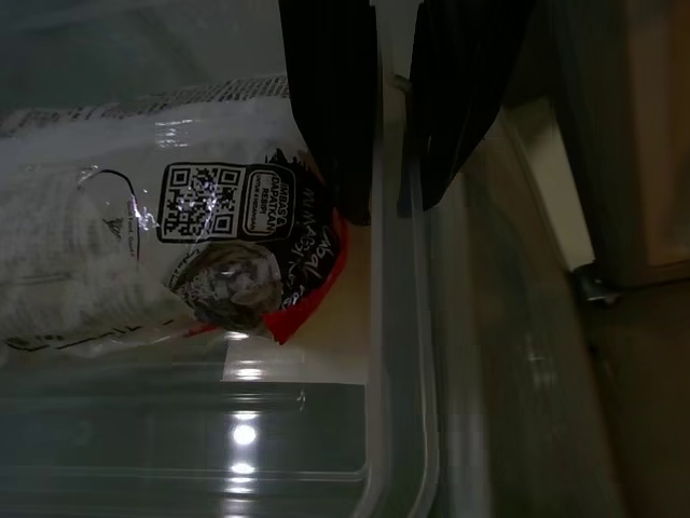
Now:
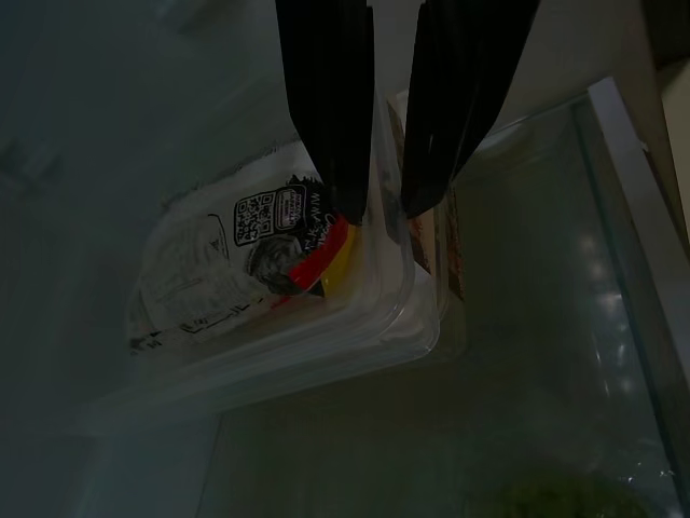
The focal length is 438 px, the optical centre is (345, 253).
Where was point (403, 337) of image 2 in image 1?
moved
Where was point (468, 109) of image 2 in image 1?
on the gripper
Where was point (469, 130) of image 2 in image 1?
on the gripper
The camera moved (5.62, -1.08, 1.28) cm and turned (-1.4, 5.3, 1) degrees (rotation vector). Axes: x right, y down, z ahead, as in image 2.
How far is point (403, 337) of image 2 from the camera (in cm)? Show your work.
In image 1: it moved, so can't triangulate
Estimated depth ≈ 10.7 cm
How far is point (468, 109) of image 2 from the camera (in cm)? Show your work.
In image 1: it moves with the camera, so can't triangulate
Estimated depth ≈ 7.0 cm
